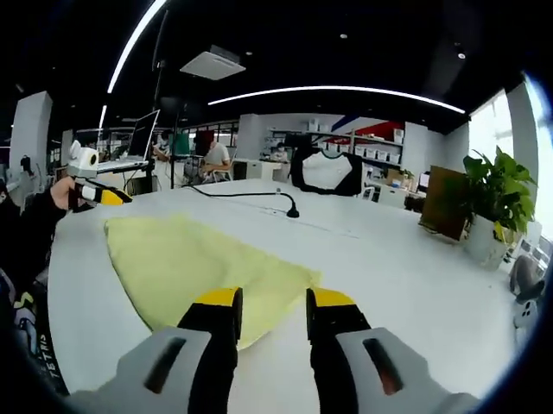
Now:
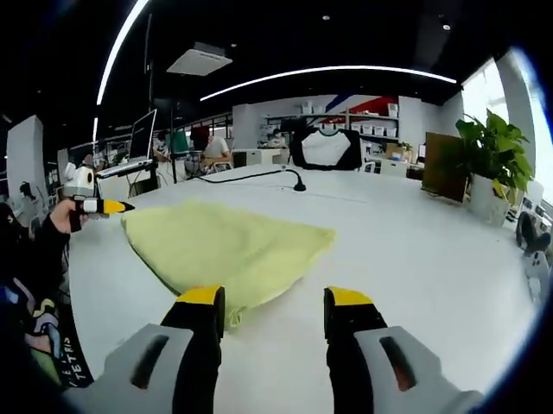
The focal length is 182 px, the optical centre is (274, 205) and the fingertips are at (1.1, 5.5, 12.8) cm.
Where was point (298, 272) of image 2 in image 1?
[273, 321]
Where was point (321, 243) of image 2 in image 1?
[304, 287]
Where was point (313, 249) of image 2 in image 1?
[294, 293]
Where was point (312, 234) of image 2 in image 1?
[296, 274]
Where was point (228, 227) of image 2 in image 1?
[211, 253]
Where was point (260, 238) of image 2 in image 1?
[242, 272]
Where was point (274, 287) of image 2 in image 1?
[248, 338]
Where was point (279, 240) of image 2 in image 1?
[262, 277]
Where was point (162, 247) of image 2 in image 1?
[140, 266]
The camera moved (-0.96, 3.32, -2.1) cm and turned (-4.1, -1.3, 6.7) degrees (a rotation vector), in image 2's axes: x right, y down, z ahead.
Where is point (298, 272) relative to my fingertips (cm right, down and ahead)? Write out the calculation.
In image 1: (273, 321)
Lens distortion: too large to triangulate
Depth: about 19.3 cm
Right of the camera: about 2.6 cm
Down from the camera: about 7.5 cm
Offset = (right, down, depth) - fingertips = (2.6, 7.5, 19.3) - (1.1, 5.5, 12.8) = (1.5, 2.0, 6.5) cm
If I closed now, would that point be between the fingertips? no
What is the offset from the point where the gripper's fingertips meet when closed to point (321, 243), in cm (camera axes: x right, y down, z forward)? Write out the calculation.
In image 1: (304, 287)
Lens distortion: too large to triangulate
Depth: about 25.4 cm
Right of the camera: about 6.8 cm
Down from the camera: about 5.5 cm
Offset = (right, down, depth) - fingertips = (6.8, 5.5, 25.4) - (1.1, 5.5, 12.8) = (5.7, 0.0, 12.6) cm
If I closed now, would that point be between the fingertips? no
